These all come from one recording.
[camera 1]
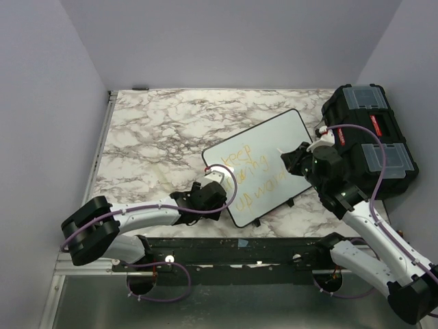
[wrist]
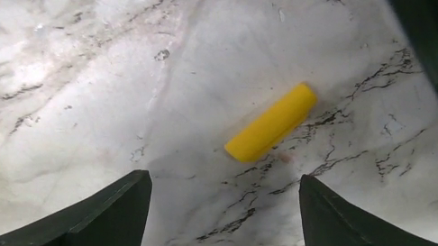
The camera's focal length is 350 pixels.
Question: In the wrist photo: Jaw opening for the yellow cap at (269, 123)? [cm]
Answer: Roughly 1.4 centimetres.

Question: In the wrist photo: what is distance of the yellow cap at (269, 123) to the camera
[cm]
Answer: Roughly 15.1 centimetres.

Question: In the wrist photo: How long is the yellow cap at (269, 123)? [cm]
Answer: Roughly 4.4 centimetres.

